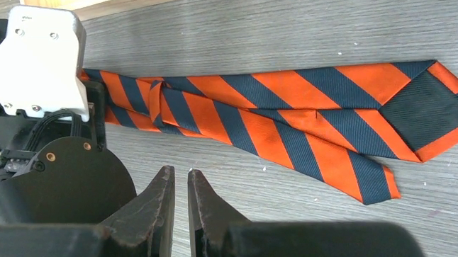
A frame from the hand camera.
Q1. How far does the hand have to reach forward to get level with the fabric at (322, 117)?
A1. about 8.2 centimetres

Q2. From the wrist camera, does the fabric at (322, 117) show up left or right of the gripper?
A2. right

